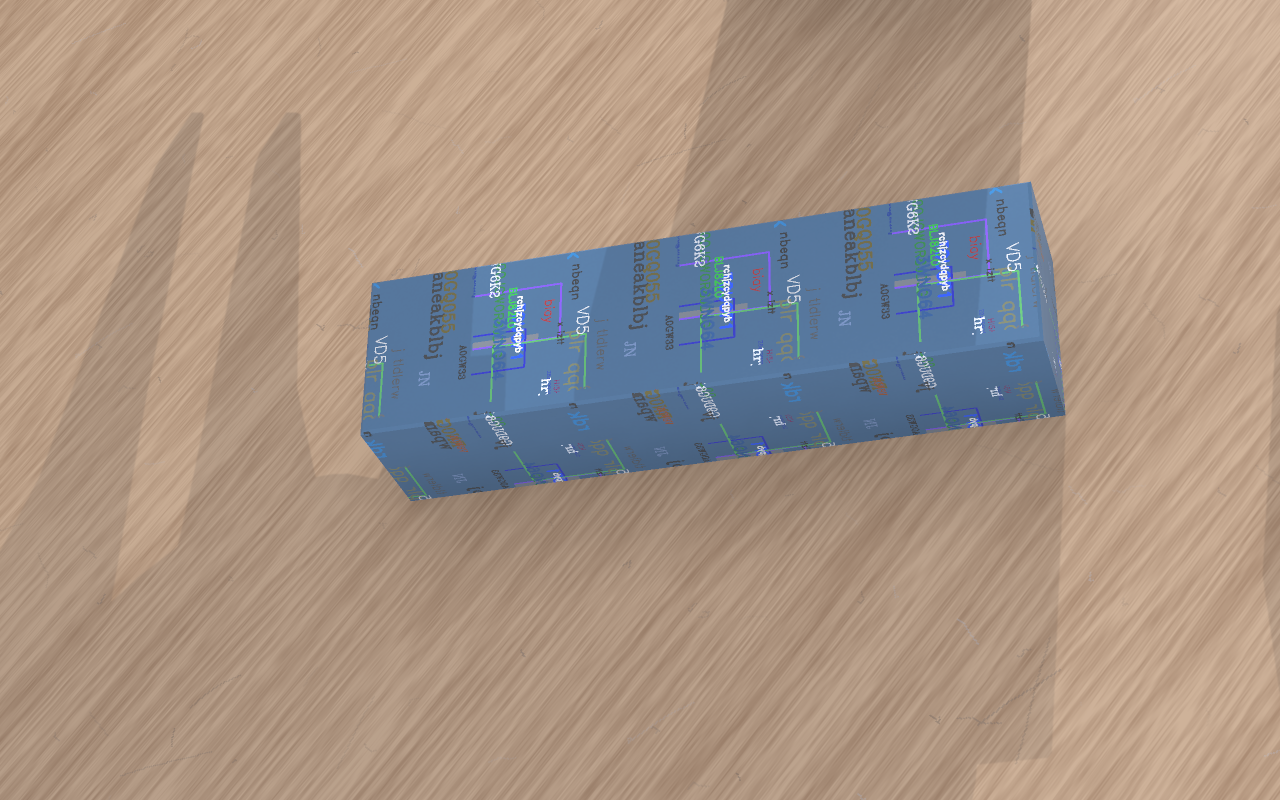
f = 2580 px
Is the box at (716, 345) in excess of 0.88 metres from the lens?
no

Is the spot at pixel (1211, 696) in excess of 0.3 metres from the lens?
yes

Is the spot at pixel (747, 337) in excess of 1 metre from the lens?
no

